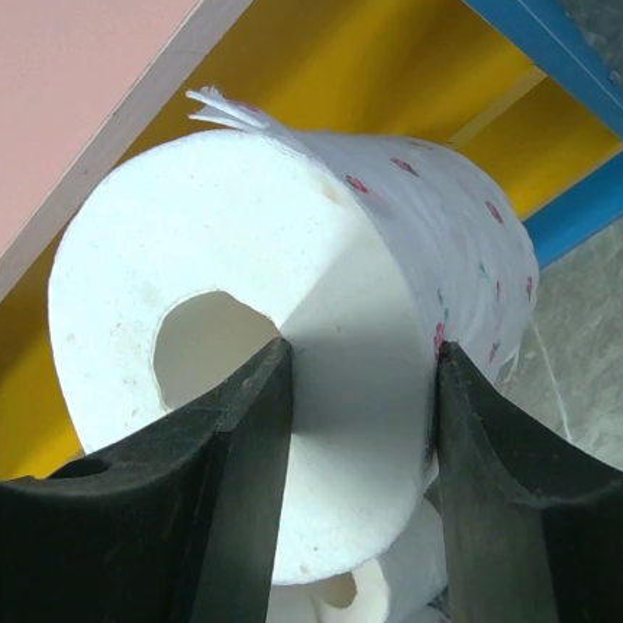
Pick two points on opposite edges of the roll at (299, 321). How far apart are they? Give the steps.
True span ≈ 9.2 cm
Opposite edges: (101, 182), (429, 412)
Apparent span = √((429 − 101)² + (412 − 182)²) = 401 px
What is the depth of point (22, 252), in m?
0.203
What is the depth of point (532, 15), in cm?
21.2
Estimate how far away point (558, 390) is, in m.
0.507
